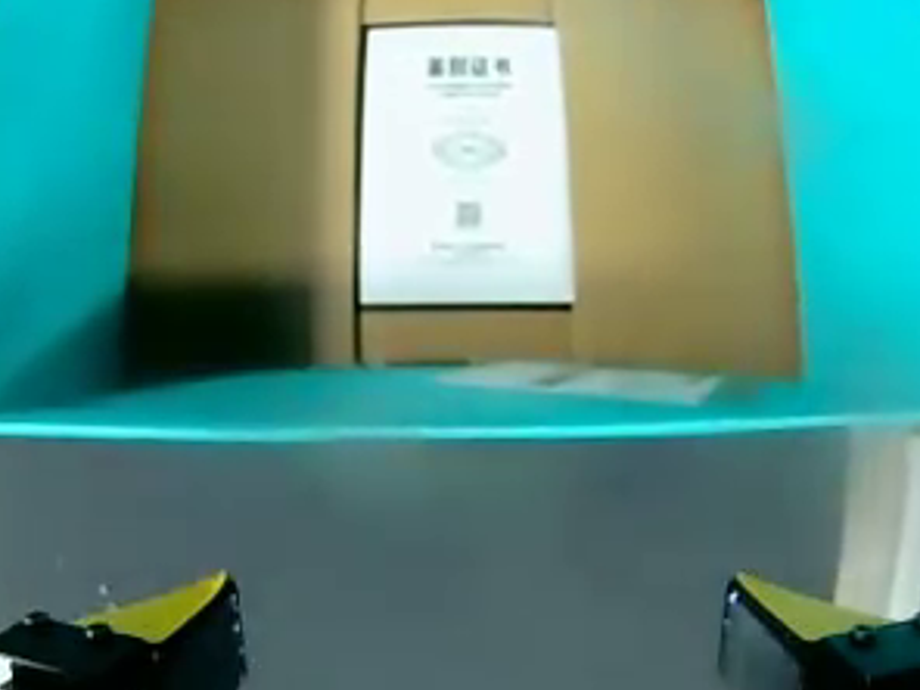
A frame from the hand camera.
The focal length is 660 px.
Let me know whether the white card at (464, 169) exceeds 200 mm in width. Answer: nope
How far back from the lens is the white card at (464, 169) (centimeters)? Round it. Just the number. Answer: 35
